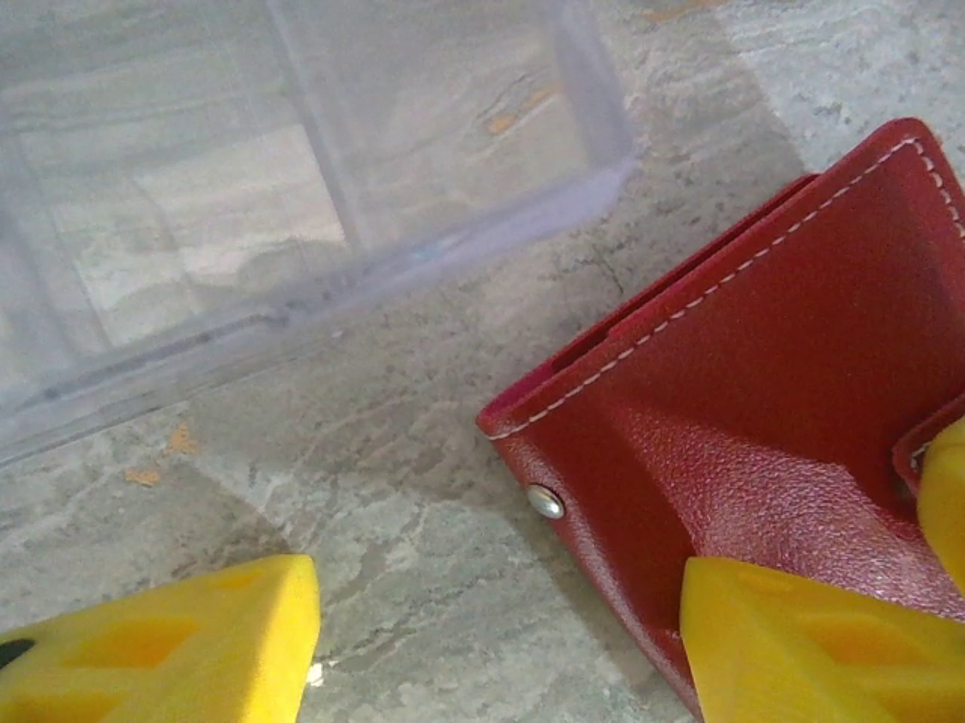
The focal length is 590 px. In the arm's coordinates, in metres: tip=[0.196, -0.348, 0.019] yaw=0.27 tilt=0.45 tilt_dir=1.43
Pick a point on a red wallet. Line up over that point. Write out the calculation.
Red wallet: pixel (729, 417)
Where the gripper would land: (490, 569)
Gap right in the image ≈ 0.034 m
Gap up in the image ≈ 0.027 m
Image right, in the arm's axes = (cos(yaw), sin(yaw)) = (cos(0.27), sin(0.27)) = (0.964, 0.267)
Image up, in the arm's axes = (-sin(yaw), cos(yaw)) = (-0.267, 0.964)
Move = gap right × image right + gap up × image up = 0.034 × (0.964, 0.267) + 0.027 × (-0.267, 0.964) = (0.026, 0.035) m
Target = tip + move = (0.196, -0.348) + (0.026, 0.035) = (0.222, -0.313) m
Length of the move = √(0.026² + 0.035²) = 0.044 m
Lined up before moving (within 0.02 m)? 0.044 ≥ 0.02, so no
